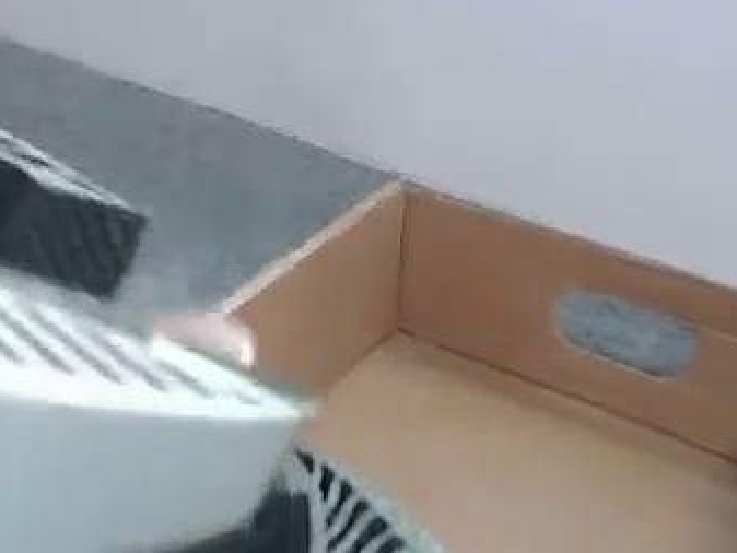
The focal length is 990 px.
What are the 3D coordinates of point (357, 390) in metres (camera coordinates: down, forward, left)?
(0.043, 0.378, 0.004)

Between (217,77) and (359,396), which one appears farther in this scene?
(217,77)

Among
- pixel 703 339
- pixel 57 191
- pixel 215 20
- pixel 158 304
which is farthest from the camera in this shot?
pixel 215 20

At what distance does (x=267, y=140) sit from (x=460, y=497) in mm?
302

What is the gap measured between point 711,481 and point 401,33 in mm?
268

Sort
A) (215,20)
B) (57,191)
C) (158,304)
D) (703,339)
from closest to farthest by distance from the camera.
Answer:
1. (57,191)
2. (703,339)
3. (158,304)
4. (215,20)

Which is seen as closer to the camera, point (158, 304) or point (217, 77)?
point (158, 304)

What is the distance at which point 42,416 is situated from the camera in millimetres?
65

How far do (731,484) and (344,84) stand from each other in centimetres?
29.0

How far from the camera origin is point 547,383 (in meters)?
0.384

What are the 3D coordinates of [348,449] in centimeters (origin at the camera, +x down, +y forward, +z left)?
(6.0, 34.9, 0.7)

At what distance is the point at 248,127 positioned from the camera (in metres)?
0.596

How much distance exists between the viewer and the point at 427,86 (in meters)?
0.510

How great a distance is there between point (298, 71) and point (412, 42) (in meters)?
0.076

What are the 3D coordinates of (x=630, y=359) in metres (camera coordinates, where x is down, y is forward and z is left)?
(0.034, 0.421, -0.107)

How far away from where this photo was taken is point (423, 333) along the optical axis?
1.316 feet

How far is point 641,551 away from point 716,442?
57 millimetres

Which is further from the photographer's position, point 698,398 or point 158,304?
point 158,304

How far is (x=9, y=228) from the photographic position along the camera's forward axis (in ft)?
0.335

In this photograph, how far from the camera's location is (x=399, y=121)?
527 millimetres

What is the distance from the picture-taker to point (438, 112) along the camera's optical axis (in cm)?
51.2

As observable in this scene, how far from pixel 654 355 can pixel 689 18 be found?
14.1 cm

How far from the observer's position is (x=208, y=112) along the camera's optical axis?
616 mm
